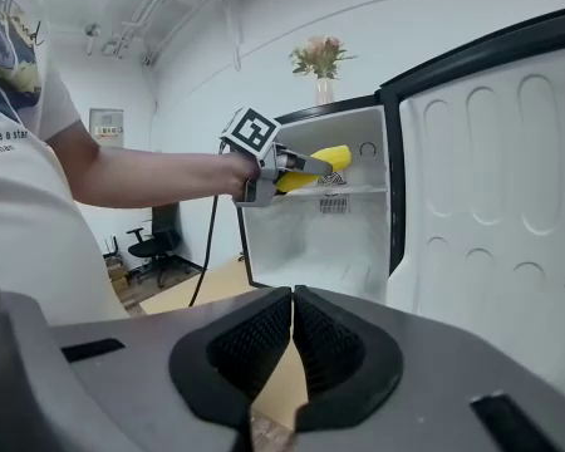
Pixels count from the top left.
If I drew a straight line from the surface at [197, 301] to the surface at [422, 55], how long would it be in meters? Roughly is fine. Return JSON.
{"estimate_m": 1.47}
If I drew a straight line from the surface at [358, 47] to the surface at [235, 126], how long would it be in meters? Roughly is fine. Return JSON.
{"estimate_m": 1.11}
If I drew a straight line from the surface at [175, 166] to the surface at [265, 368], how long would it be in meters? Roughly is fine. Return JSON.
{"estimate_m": 0.28}
